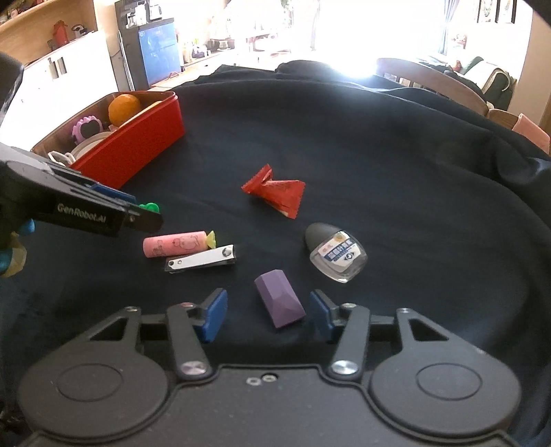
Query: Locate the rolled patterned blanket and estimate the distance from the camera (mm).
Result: I can't answer that: there isn't a rolled patterned blanket in the photo.
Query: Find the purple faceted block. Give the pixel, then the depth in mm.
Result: (280, 303), 161 millimeters
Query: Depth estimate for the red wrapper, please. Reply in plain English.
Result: That's 223 millimeters.
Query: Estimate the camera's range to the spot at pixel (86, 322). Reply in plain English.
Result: Depth: 161 millimeters.
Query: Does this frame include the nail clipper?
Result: yes
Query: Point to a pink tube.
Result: (177, 243)
